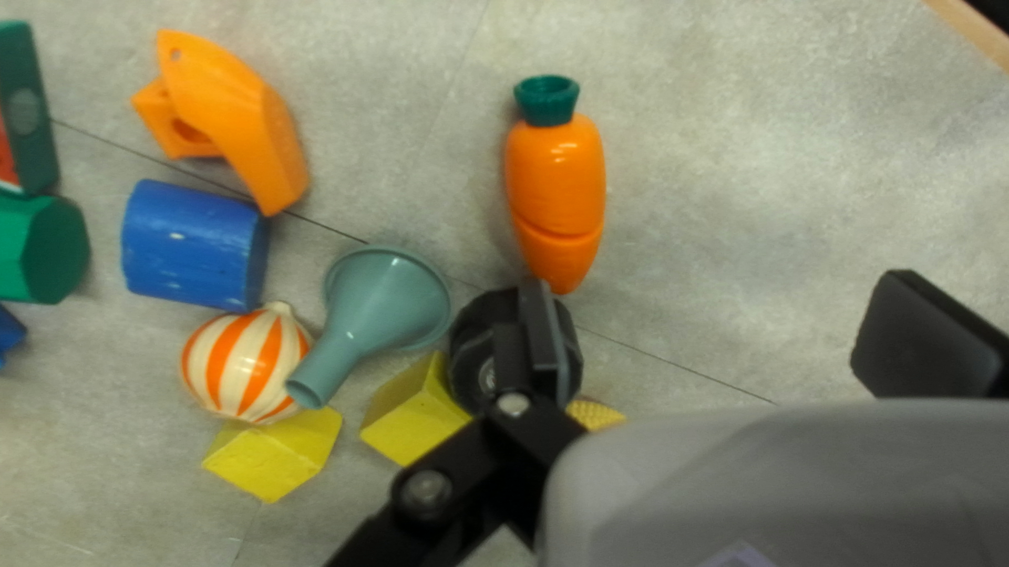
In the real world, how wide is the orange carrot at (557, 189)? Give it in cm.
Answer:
approximately 3.3 cm
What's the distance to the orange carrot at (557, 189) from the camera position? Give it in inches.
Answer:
approximately 7.2 in
